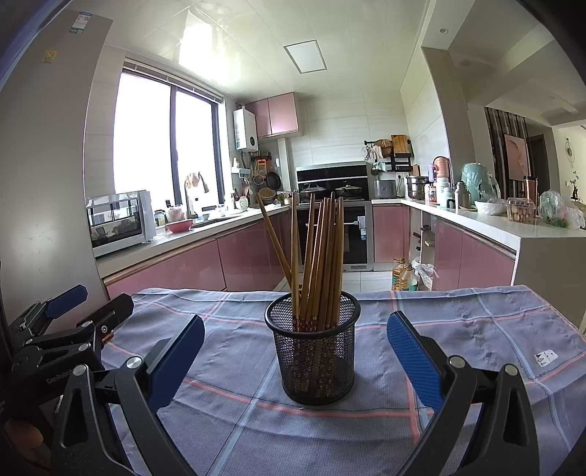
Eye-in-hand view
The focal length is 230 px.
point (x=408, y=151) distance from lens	2379 millimeters.
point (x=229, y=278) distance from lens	1363 millimeters.
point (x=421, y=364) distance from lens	74 millimeters.
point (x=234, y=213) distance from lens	2222 millimeters.
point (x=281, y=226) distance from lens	2335 millimeters.
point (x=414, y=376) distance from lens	77 millimeters.
